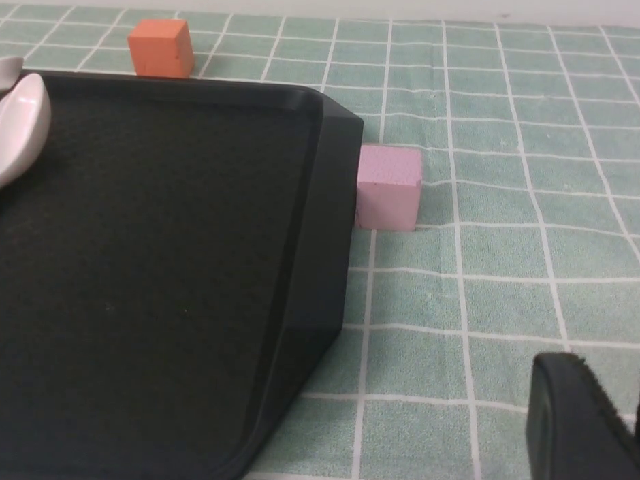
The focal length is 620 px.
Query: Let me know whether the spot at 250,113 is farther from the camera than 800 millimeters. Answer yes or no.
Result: no
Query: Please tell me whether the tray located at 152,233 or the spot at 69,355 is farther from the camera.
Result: the tray located at 152,233
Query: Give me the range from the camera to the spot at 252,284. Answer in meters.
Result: 0.325 meters
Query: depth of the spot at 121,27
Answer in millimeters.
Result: 590 millimeters
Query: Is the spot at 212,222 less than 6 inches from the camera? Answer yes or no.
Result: no
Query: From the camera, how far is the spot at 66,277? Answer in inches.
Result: 13.1 inches
